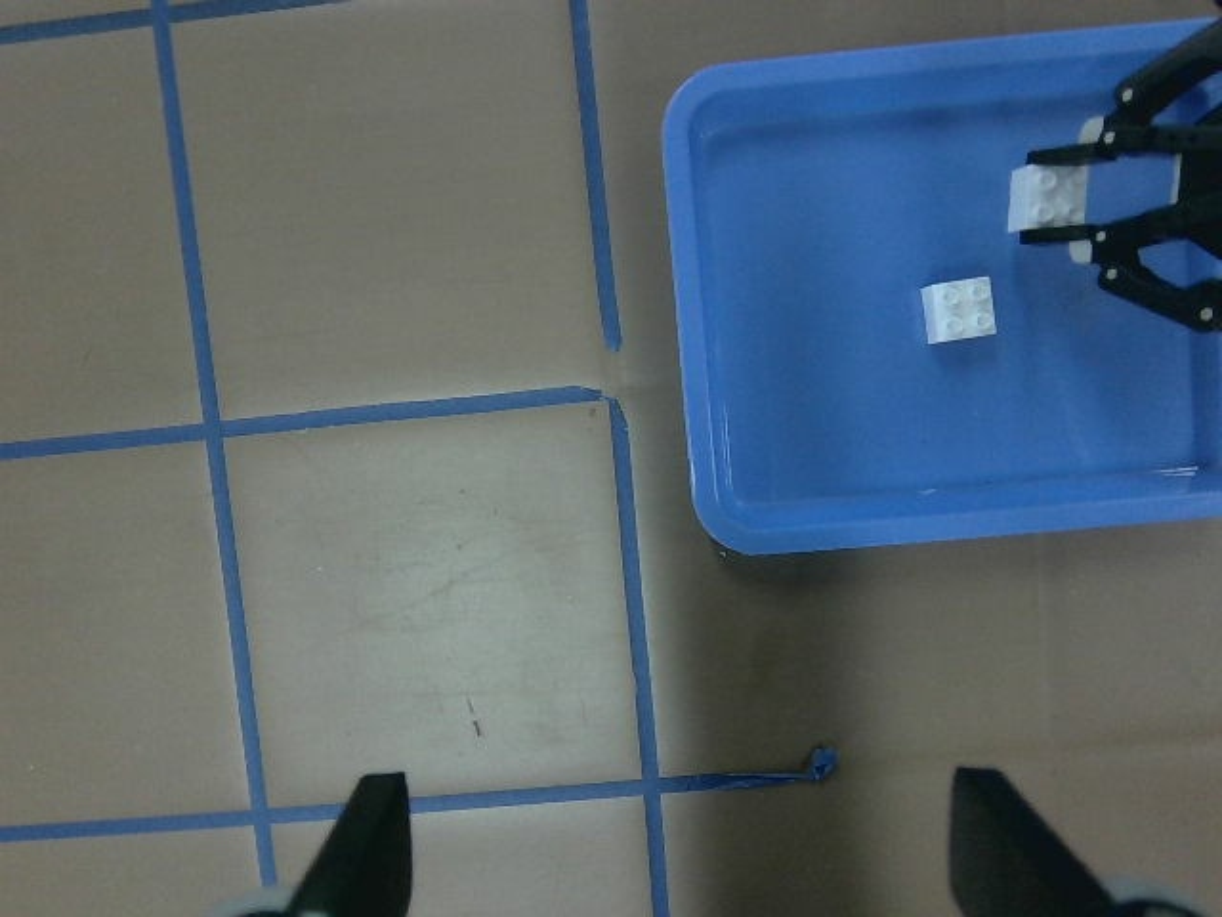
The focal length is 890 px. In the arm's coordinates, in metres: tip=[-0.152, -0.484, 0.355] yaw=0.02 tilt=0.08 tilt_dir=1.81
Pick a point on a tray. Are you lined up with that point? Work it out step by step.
Tray: at (837, 182)
Where the gripper would land: (653, 537)
Error right in the image ≈ 0.108 m
Error up in the image ≈ 0.202 m
Image right, in the arm's axes = (cos(yaw), sin(yaw)) = (cos(0.02), sin(0.02)) = (1.000, 0.020)
Image up, in the arm's axes = (-sin(yaw), cos(yaw)) = (-0.020, 1.000)
Move = error right × image right + error up × image up = 0.108 × (1.000, 0.020) + 0.202 × (-0.020, 1.000) = (0.104, 0.204) m
Target = tip + move = (-0.152, -0.484) + (0.104, 0.204) = (-0.048, -0.280) m
Distance to move = √(0.104² + 0.204²) = 0.229 m
Lined up (within 0.02 m)? 0.229 ≥ 0.02, so no
